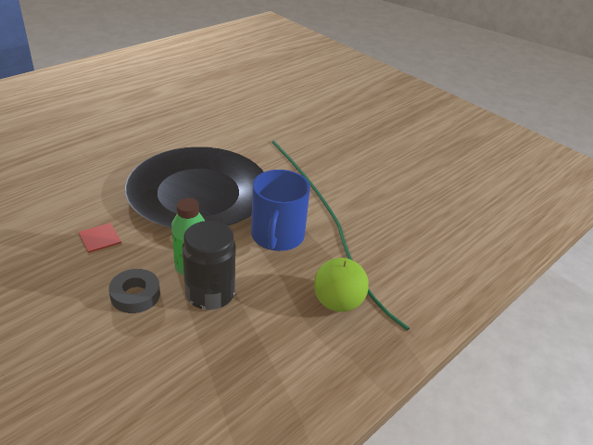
How much more depth does pixel 131,181 have than the jar located at 208,264 in centimeters? Just the number. 24.9
What's the distance from my viewpoint to the plate located at 195,179 in centimeters? Just the number. 103.9
Estimate the distance between the camera and pixel 424,261. Measure in centimeters. Just the number. 92.2
